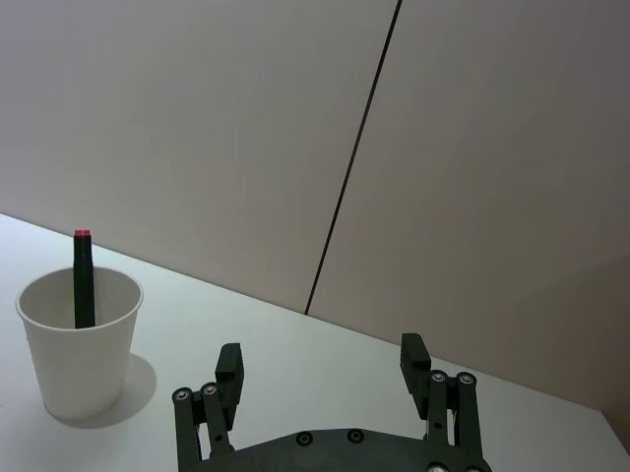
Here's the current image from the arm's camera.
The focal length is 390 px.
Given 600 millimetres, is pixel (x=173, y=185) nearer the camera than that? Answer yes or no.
yes
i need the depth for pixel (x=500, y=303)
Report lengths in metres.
0.45 metres
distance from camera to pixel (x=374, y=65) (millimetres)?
389 millimetres
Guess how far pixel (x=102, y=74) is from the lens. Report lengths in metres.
0.46 metres
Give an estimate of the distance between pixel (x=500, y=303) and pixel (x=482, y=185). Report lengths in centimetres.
15 centimetres
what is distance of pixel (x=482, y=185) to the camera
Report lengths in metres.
0.41 metres
